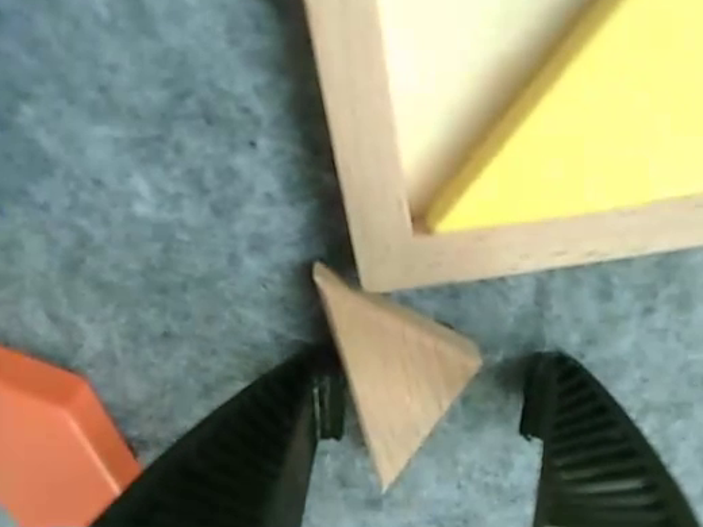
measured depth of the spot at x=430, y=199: 0.099 m
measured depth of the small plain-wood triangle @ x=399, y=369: 0.108 m
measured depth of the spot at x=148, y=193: 0.103 m
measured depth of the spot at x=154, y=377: 0.119 m
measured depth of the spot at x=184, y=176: 0.102 m
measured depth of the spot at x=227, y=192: 0.103 m
